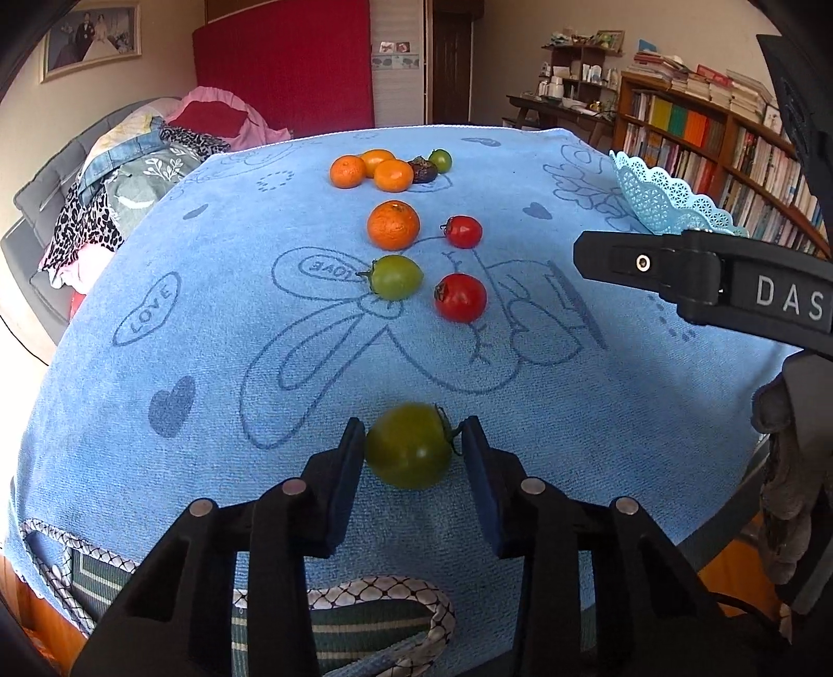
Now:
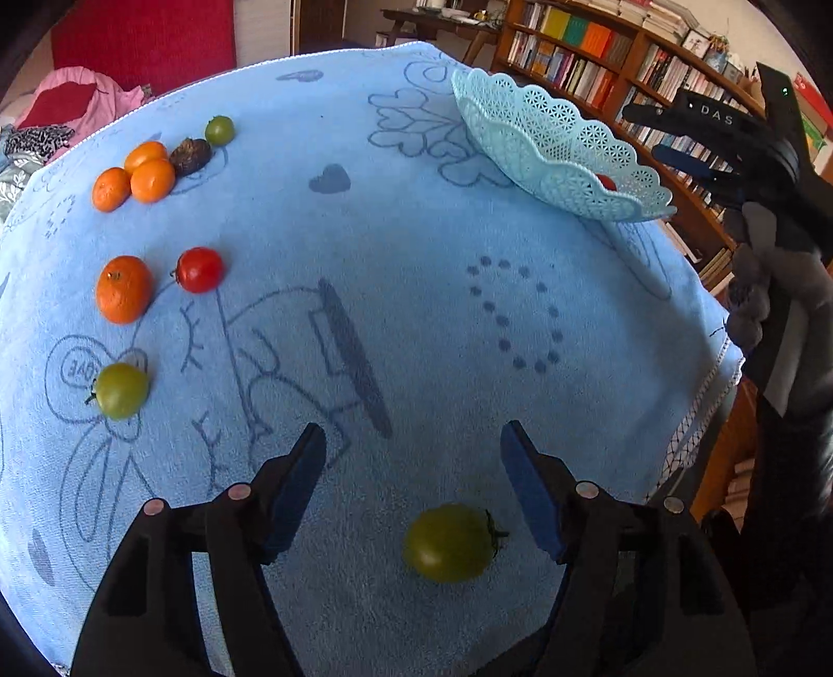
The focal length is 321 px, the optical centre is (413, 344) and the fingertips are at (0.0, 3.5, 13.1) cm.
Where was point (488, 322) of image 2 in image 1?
[651, 305]
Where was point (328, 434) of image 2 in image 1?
[568, 339]
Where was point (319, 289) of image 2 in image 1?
[549, 265]
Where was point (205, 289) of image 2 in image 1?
[465, 246]
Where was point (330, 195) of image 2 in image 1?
[540, 219]
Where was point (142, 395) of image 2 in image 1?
[412, 291]
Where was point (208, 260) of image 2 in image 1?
[475, 225]
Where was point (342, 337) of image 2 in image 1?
[569, 292]
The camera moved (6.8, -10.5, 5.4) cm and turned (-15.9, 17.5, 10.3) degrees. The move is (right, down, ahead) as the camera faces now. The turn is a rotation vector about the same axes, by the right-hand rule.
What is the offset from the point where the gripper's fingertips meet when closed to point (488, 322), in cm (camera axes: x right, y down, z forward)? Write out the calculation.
Match in image 1: (651, 305)
Lens distortion: too large to triangulate
Estimated depth ≈ 17.1 cm
Right of the camera = (x - centre x) × depth / focal length = (488 - 413) × 17.1 / 321 = 4.0 cm
Down from the camera = (y - centre y) × depth / focal length = (322 - 344) × 17.1 / 321 = -1.2 cm
Offset = (right, down, depth) - fingertips = (4.0, -1.2, 17.1) - (0.0, 3.5, 13.1) = (4.0, -4.7, 4.0) cm
Between the fingers? no
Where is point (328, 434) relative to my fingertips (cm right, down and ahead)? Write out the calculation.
Match in image 1: (568, 339)
Lens distortion: small
Without the rotation = (568, 339) rotated by (15.9, -17.5, -10.3) degrees = (453, 233)
Shift in y = 233 - 434 = -201 px
Pixels from centre = 233 - 344 = -111 px
Depth = (focal length × move down - pixels from centre × move ahead) / shift = (321 × (-10.5) - (-111) × 5.4) / (-201) = (-3370.5 - (-599.4)) / (-201) = -2771.1 / (-201) = 13.8 cm
Right of the camera ≈ -3.8 cm
Down from the camera ≈ 4.1 cm
Offset = (right, down, depth) - fingertips = (-3.8, 4.1, 13.8) - (0.0, 3.5, 13.1) = (-3.8, 0.6, 0.7) cm
Between the fingers? maybe
